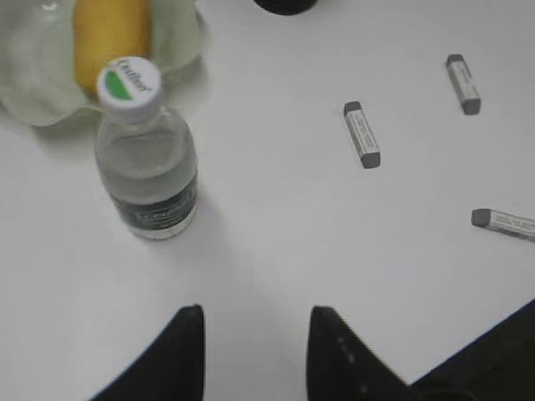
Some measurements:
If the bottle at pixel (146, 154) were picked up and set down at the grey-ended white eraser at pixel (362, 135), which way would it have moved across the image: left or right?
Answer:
Right
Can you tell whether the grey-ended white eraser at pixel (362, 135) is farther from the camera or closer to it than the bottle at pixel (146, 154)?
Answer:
Farther
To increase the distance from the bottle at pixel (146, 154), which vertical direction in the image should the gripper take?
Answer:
Down
